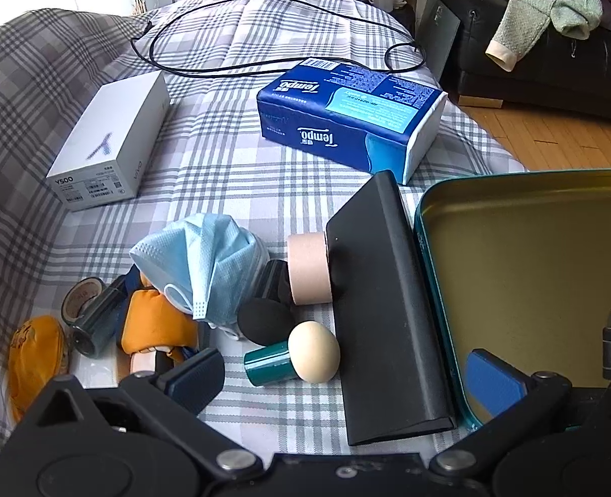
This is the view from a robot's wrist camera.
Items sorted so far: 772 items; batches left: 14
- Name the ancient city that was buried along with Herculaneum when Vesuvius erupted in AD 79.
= Pompeii
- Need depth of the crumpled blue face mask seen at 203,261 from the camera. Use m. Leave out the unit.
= 0.233
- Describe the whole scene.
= Assorted items are spread over a plaid cloth, including a white box, a blue Tempo pack, a face mask, a long black object and a tray with a teal rim. A black cable lies across the back, and part of a wooden floor shows at the upper right. Dark gripper parts with blue pads are visible along the bottom edge.
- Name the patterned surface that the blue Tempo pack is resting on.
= The Tempo pack is resting on a plaid cloth.
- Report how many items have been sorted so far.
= So far, 772 items have been sorted.
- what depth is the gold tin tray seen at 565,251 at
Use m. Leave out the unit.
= 0.264
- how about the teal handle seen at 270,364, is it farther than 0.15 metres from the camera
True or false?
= true
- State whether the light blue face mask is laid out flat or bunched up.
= The face mask is bunched up.
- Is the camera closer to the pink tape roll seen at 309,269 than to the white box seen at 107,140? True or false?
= true
